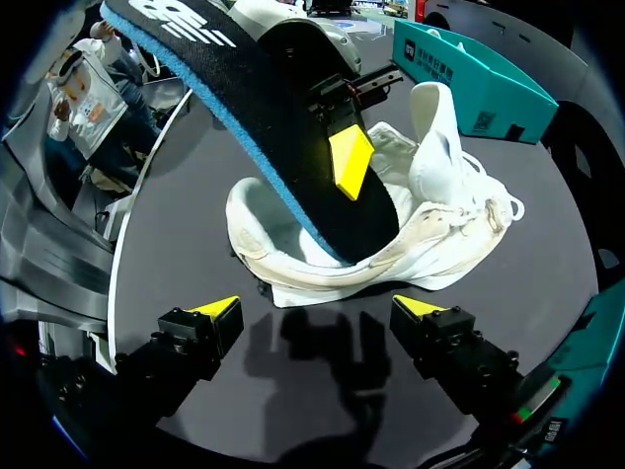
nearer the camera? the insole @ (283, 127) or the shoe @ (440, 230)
The insole, I think.

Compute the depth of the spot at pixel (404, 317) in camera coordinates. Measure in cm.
Close to 9.3 centimeters.

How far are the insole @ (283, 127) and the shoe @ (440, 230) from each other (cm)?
My estimate is 10.4 centimeters.

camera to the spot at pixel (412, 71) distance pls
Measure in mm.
Somewhere near 342 millimeters.

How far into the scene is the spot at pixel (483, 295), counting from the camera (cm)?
Estimated at 16.7 centimeters.

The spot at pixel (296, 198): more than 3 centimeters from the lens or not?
yes

